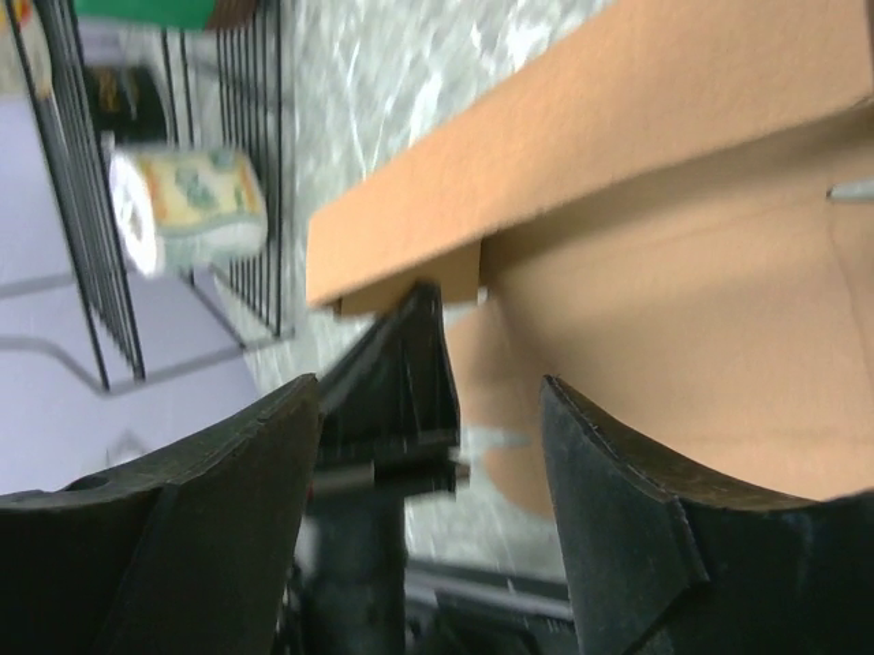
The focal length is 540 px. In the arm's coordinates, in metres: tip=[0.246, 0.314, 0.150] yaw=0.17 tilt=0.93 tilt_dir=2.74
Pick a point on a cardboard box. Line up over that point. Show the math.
Cardboard box: pixel (630, 194)
Spot straight below the gripper: (674, 279)
Offset right in the image ≈ -0.027 m
Offset up in the image ≈ 0.033 m
Image right, in the arm's axes = (cos(yaw), sin(yaw)) = (cos(0.17), sin(0.17)) = (0.986, 0.169)
Image up, in the arm's axes = (-sin(yaw), cos(yaw)) = (-0.169, 0.986)
Move = offset right × image right + offset up × image up = -0.027 × (0.986, 0.169) + 0.033 × (-0.169, 0.986) = (-0.032, 0.028) m
Goal = tip + move = (0.246, 0.314) + (-0.032, 0.028) = (0.214, 0.342) m
Distance to move = √((-0.032)² + 0.028²) = 0.043 m
Lined up before the move (within 0.02 m)? 0.043 ≥ 0.02, so no
